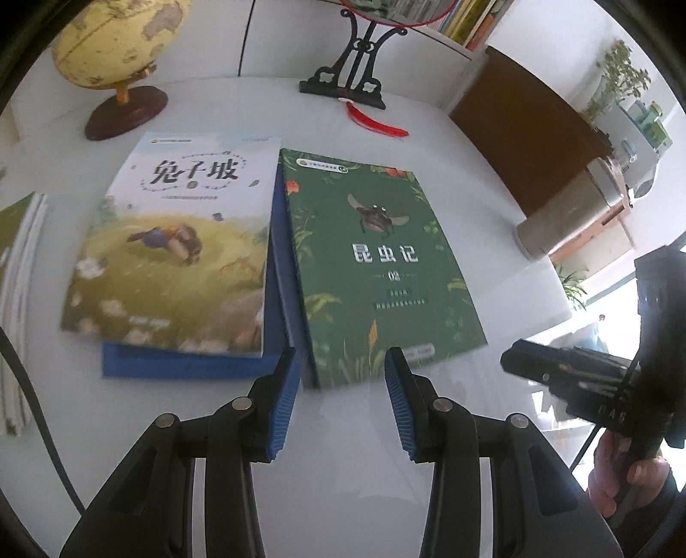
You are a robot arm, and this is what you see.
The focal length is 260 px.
estimated depth of the red tassel: 35.0 centimeters
spatial distance point (197, 329) to point (209, 373): 2.9 centimeters
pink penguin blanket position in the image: no pink penguin blanket in this image
distance from camera to point (365, 339): 18.5 centimeters
